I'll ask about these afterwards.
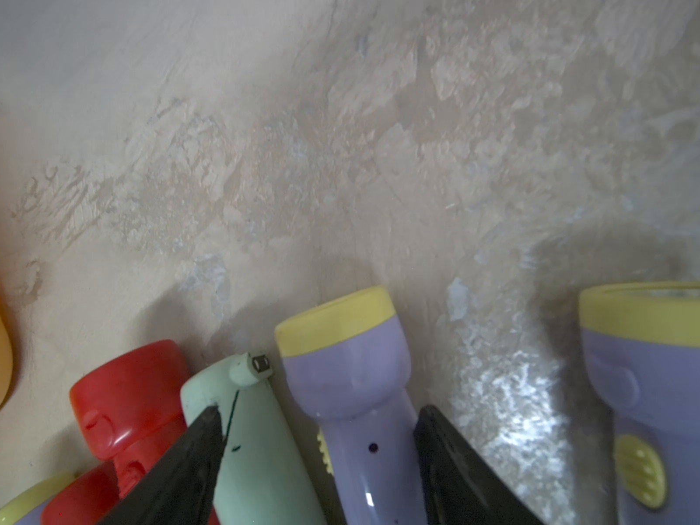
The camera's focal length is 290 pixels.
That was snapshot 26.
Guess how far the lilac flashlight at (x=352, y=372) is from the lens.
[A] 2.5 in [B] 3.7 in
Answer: B
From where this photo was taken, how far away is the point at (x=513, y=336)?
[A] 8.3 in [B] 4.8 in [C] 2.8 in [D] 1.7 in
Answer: B
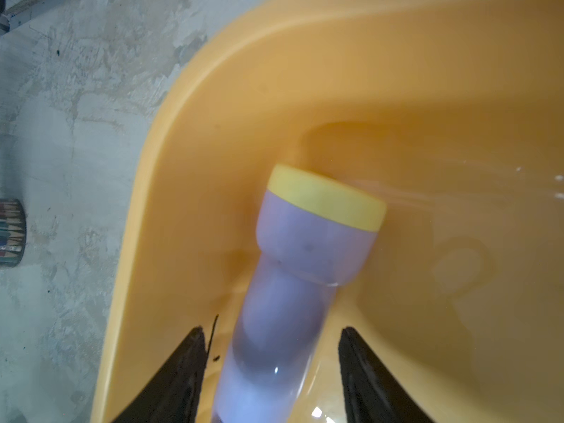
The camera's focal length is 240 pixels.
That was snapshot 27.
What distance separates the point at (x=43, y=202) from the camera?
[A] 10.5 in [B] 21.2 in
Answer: A
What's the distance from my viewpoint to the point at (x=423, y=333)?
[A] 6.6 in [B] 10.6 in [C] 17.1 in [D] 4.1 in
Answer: D
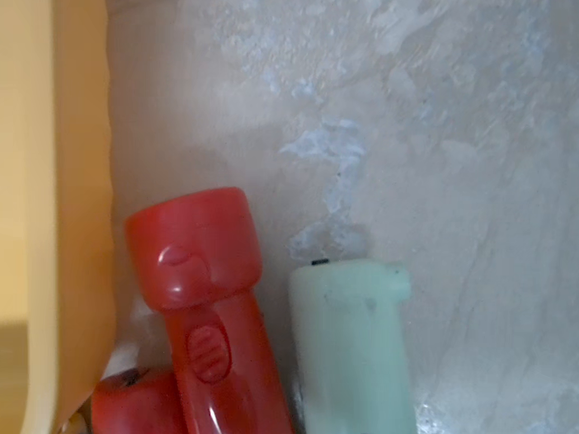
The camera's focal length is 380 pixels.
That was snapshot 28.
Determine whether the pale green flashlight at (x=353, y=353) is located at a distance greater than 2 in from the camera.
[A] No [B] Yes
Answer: B
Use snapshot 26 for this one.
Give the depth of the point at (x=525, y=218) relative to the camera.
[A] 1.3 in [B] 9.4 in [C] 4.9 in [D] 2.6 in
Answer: C
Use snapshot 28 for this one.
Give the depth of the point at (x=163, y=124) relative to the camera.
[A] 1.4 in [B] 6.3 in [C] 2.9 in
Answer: B
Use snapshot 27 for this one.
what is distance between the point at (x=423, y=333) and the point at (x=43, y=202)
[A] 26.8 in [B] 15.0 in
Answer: B
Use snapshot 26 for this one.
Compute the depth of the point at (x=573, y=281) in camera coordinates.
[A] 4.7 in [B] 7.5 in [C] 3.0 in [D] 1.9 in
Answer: A
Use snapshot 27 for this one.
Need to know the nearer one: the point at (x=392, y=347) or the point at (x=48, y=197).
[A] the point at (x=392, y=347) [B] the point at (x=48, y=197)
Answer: A
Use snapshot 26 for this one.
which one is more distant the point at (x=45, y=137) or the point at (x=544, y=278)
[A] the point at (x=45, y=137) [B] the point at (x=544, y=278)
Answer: A
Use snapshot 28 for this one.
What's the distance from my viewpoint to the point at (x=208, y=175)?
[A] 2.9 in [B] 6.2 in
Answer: B
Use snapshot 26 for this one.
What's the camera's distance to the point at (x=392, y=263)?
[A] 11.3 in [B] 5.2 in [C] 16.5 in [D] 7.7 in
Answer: B
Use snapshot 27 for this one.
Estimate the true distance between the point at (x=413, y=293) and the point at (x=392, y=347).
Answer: 1.0 in
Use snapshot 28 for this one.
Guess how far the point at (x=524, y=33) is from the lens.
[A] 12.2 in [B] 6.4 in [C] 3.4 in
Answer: B
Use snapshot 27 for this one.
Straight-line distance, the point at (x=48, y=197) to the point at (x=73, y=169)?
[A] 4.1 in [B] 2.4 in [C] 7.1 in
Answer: B
